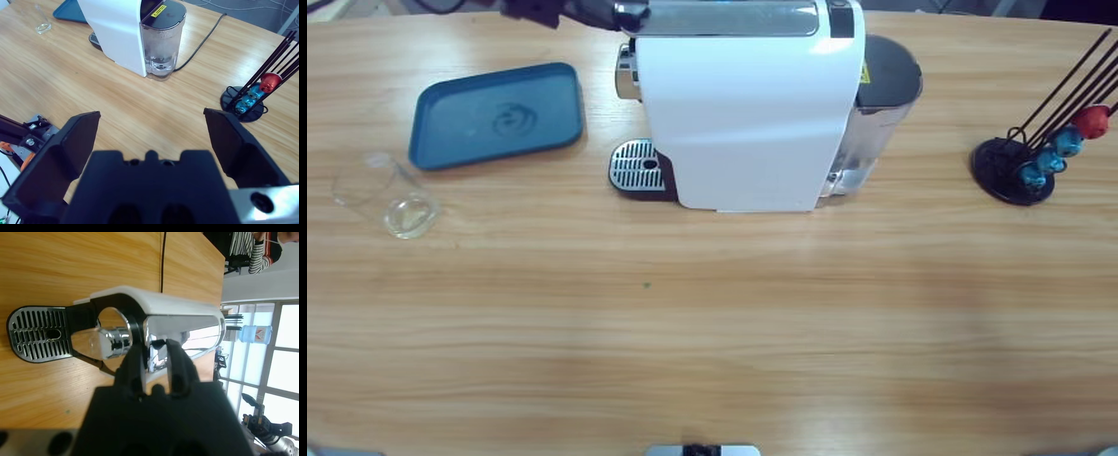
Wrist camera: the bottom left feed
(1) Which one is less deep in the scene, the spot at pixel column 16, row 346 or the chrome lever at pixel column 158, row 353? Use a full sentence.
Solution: In the comparison between the spot at pixel column 16, row 346 and the chrome lever at pixel column 158, row 353, the closer to the camera is the chrome lever at pixel column 158, row 353.
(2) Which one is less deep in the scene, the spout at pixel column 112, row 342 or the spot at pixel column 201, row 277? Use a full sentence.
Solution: In the comparison between the spout at pixel column 112, row 342 and the spot at pixel column 201, row 277, the closer to the camera is the spout at pixel column 112, row 342.
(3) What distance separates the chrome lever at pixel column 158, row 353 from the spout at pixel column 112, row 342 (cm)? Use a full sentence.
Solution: The real-world distance between the chrome lever at pixel column 158, row 353 and the spout at pixel column 112, row 342 is approximately 4.1 cm.
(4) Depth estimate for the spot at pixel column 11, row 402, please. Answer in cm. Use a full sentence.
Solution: The spot at pixel column 11, row 402 has a depth from the camera of 20.8 cm.
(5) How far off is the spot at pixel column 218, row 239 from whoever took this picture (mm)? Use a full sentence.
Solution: From where the picture was taken, the spot at pixel column 218, row 239 is about 1190 mm away.
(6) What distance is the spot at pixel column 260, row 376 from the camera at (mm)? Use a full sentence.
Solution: Looking through the camera, the spot at pixel column 260, row 376 is about 1896 mm away.
